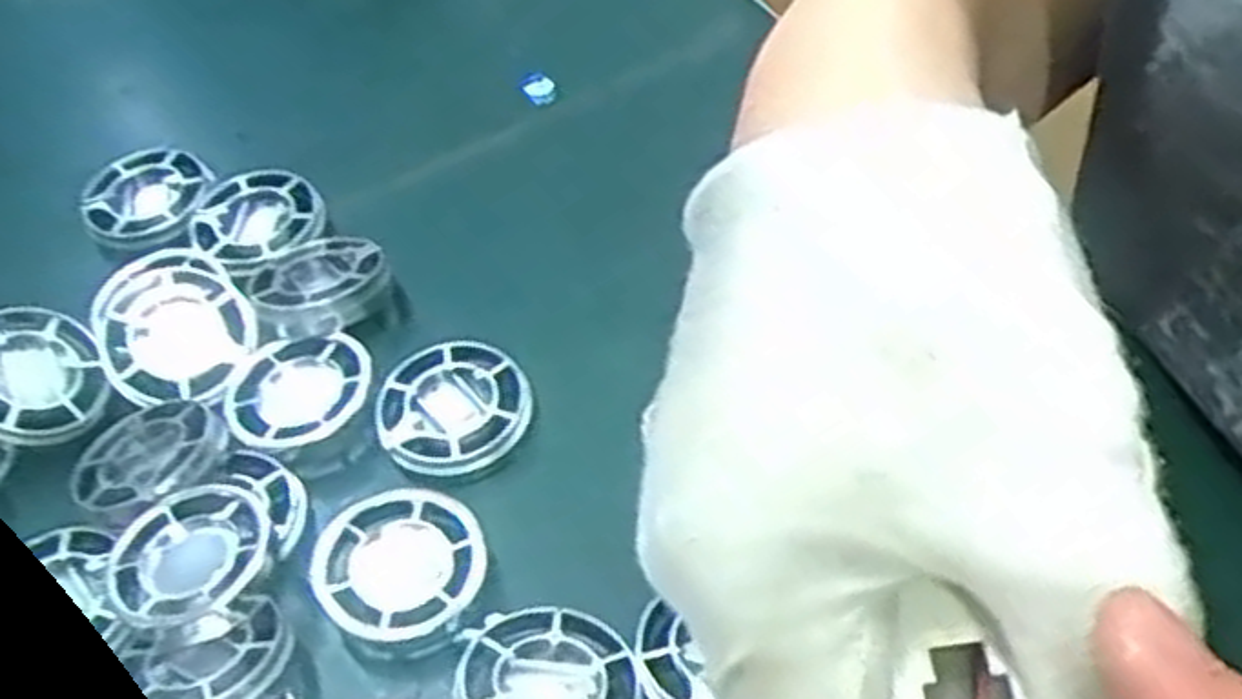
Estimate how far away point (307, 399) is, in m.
0.342
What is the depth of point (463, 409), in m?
0.335
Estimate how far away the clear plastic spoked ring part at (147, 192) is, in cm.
41.1
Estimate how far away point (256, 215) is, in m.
0.391
